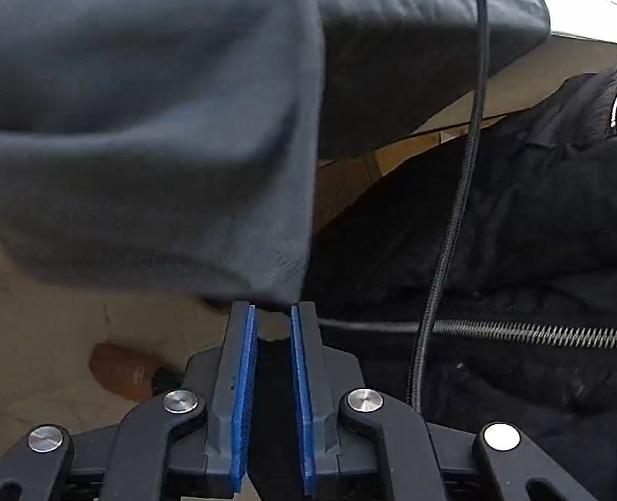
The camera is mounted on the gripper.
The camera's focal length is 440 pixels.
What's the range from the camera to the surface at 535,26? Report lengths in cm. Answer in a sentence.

In this image, the depth of the surface at 535,26 is roughly 24.3 cm.

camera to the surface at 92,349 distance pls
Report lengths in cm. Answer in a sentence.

The camera sees the surface at 92,349 at a depth of 85.7 cm.

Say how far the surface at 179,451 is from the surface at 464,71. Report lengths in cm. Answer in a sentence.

The direct distance between the surface at 179,451 and the surface at 464,71 works out to 24.8 cm.

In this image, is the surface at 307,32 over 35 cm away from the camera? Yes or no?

No.

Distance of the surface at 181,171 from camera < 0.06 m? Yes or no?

No.

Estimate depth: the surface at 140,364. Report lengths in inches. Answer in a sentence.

In this image, the depth of the surface at 140,364 is roughly 34.1 in.

